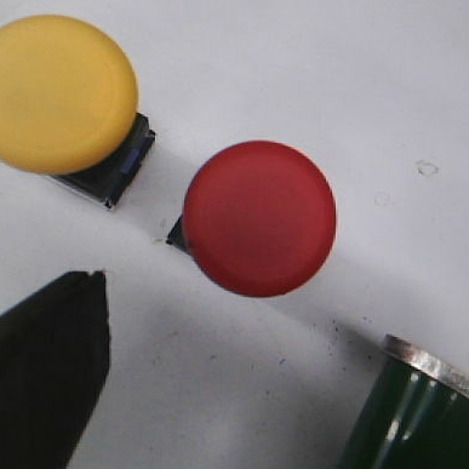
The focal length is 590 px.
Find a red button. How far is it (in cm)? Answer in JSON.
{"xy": [259, 209], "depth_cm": 14.5}
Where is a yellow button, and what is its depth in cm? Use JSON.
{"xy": [49, 87], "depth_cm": 13.8}
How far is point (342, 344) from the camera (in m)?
0.22
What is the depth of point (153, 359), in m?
0.20
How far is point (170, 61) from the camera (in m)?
0.22
